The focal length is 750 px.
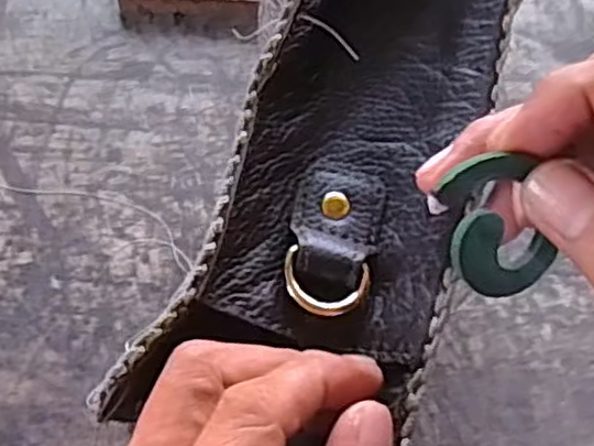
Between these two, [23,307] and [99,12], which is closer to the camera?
[23,307]

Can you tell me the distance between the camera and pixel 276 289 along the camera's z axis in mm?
228

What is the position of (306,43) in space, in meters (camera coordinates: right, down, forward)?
(0.003, -0.059, 0.242)

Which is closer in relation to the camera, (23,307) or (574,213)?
(574,213)

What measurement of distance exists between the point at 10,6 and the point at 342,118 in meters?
0.420

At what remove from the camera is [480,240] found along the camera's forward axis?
19.3cm

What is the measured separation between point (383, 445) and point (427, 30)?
0.139 metres

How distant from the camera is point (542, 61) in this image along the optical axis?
0.574 metres

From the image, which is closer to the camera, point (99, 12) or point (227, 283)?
point (227, 283)

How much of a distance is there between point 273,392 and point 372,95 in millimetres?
113

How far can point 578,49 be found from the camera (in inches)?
23.03

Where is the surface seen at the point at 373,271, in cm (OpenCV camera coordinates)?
(2.2, 1.4, 23.3)

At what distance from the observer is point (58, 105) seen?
0.525 m

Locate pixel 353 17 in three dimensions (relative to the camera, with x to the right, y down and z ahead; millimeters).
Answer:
(20, -73, 264)

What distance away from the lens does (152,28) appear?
0.560 metres

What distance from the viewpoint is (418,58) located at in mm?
254

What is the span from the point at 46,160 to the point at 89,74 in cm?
7.8

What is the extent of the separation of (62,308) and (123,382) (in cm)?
26.7

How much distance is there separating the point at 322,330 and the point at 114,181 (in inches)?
11.97

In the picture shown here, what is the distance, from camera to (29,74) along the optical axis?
537mm

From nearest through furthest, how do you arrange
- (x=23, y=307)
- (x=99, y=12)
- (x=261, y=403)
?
1. (x=261, y=403)
2. (x=23, y=307)
3. (x=99, y=12)

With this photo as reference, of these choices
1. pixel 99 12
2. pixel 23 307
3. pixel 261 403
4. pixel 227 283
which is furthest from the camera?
pixel 99 12

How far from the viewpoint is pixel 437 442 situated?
0.446 metres
